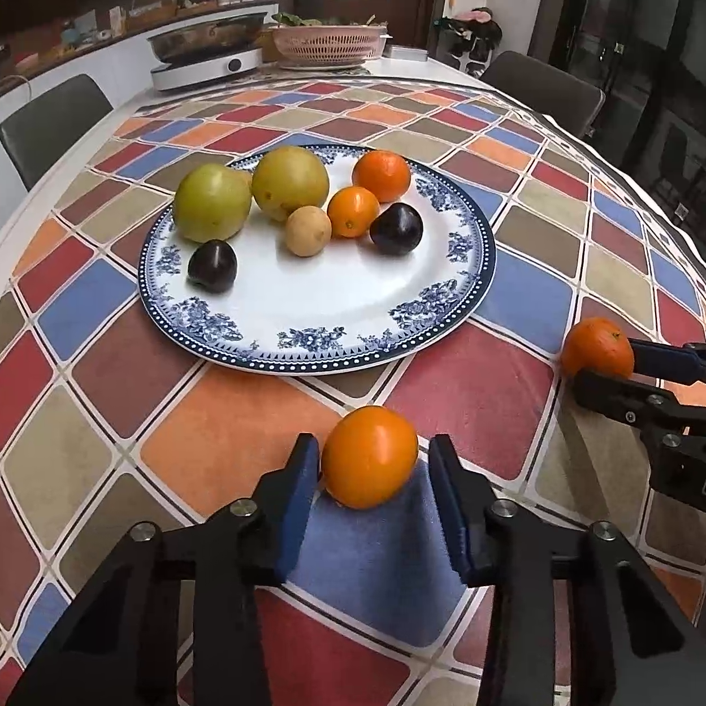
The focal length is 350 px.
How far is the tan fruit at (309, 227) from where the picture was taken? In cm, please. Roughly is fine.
approximately 18 cm
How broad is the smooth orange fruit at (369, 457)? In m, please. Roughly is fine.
approximately 0.03 m
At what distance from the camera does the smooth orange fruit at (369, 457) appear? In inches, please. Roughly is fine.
approximately 4 in
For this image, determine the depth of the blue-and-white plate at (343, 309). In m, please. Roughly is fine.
approximately 0.17 m
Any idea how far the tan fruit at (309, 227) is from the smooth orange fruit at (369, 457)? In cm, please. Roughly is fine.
approximately 13 cm
